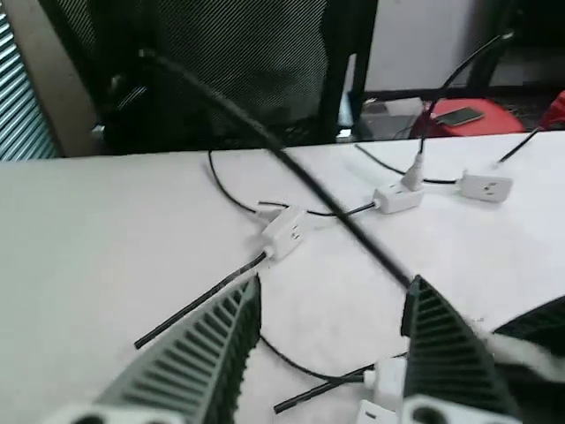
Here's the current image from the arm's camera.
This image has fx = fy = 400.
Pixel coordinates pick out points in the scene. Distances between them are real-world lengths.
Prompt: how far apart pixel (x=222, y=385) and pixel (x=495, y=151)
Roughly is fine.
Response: roughly 18 inches

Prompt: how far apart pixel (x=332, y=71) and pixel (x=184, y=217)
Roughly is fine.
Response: roughly 14 inches

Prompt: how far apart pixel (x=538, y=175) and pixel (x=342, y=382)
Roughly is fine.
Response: roughly 13 inches

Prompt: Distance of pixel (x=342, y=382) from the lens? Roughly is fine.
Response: roughly 10 inches

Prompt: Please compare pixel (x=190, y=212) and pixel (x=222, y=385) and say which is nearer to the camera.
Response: pixel (x=222, y=385)

